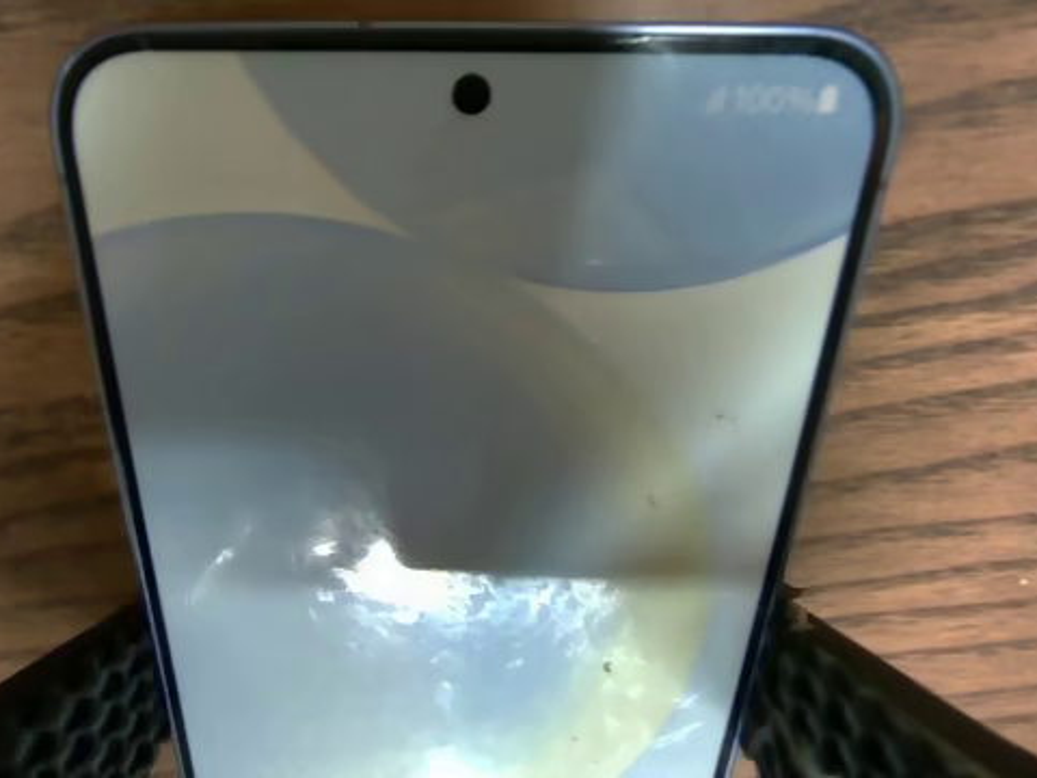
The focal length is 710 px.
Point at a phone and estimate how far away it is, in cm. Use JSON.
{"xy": [469, 251], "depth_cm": 6.7}
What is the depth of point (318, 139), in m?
0.063
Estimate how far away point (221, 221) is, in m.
0.066
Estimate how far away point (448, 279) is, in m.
0.068
